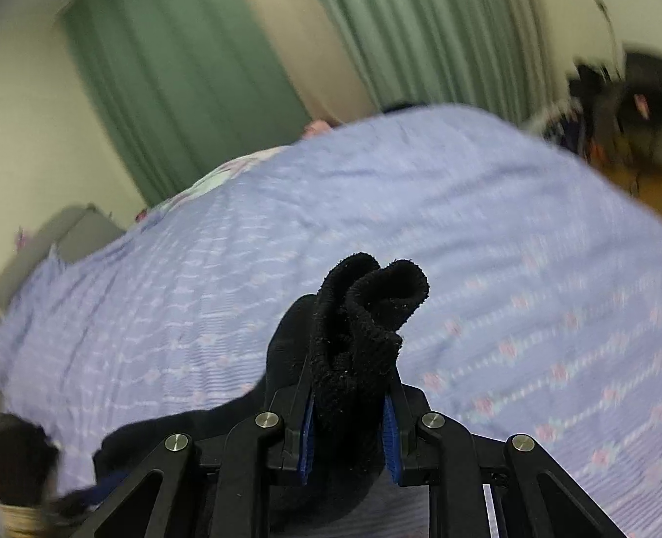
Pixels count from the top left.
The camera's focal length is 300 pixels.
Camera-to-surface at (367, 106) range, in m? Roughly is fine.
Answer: Depth: 1.7 m.
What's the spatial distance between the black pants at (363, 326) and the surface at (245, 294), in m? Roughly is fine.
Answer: approx 0.4 m
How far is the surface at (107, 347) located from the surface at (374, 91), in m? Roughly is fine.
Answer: Close to 1.9 m.
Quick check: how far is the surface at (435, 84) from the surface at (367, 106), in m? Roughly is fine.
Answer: approx 0.5 m
